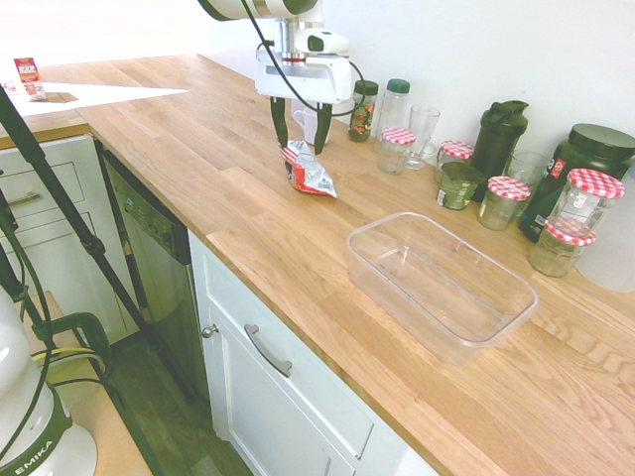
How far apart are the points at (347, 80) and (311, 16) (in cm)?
11.5
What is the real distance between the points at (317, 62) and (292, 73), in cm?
6.0
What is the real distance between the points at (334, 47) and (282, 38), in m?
0.092
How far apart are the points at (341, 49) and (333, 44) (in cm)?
2.4
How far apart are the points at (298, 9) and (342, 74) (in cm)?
12.2
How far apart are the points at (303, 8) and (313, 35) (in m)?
0.051
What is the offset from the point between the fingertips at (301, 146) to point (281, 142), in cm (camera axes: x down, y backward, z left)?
-1.1, -1.2, 4.0
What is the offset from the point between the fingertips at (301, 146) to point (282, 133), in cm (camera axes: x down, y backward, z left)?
-2.7, -0.4, 3.7
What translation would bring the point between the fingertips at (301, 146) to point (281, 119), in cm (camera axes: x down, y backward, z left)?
-5.0, 0.9, 3.8
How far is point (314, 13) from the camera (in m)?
0.628
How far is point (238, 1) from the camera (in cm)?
56.1
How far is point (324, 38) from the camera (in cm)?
61.6
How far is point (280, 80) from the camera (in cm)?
71.0
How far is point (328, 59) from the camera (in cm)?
62.8
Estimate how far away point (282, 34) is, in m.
0.640
